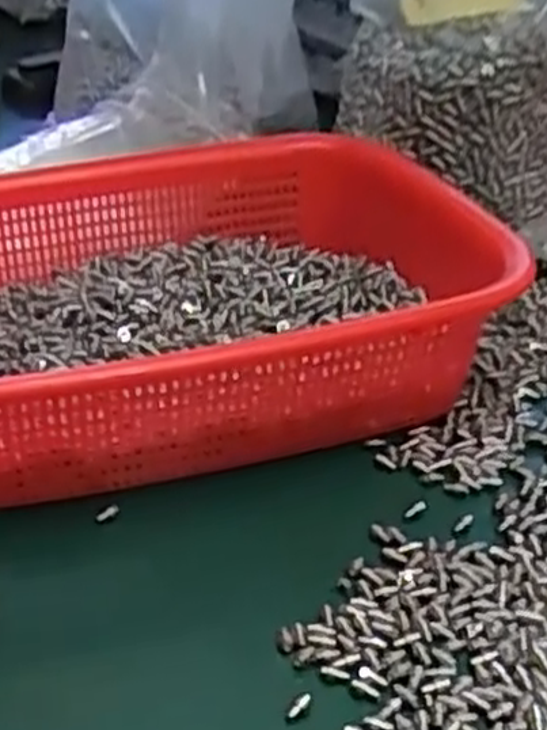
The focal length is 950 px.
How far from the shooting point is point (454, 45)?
0.549m

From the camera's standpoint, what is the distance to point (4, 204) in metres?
0.518

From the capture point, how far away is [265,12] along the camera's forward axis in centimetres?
57.8

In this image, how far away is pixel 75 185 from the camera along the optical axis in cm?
53.2

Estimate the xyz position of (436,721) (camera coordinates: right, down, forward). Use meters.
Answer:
(0.053, 0.114, 0.297)

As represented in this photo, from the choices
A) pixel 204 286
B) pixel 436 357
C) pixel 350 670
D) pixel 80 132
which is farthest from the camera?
pixel 80 132

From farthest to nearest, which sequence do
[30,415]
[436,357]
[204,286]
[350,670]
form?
[204,286]
[436,357]
[30,415]
[350,670]

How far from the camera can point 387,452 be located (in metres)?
0.425

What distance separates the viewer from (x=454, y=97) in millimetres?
546

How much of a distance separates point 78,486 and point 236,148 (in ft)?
0.770

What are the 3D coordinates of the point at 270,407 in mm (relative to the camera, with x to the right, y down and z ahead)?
(-2, 19, 397)

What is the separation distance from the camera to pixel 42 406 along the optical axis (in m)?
0.354

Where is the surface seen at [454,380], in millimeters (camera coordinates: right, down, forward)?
(78, 9, 437)

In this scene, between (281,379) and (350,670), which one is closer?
(350,670)

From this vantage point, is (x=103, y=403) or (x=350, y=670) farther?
(x=103, y=403)

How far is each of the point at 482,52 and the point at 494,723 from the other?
14.31 inches

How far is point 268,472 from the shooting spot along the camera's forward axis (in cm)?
42.1

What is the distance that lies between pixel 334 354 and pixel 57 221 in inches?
8.19

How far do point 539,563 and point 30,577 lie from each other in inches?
8.07

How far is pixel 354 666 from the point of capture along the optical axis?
0.315 m

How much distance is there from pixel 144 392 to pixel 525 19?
1.012 feet

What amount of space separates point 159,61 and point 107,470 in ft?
1.203
